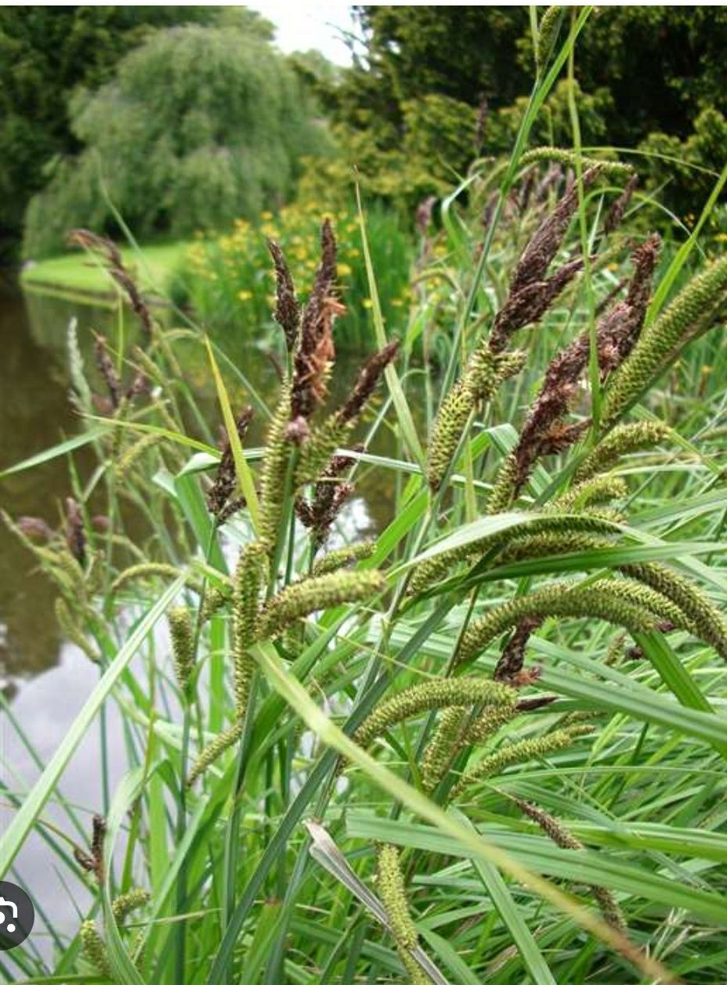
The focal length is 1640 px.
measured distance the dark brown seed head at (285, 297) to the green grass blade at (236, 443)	5.3 centimeters
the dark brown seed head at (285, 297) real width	0.7 centimeters
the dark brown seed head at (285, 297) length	3.8 centimeters
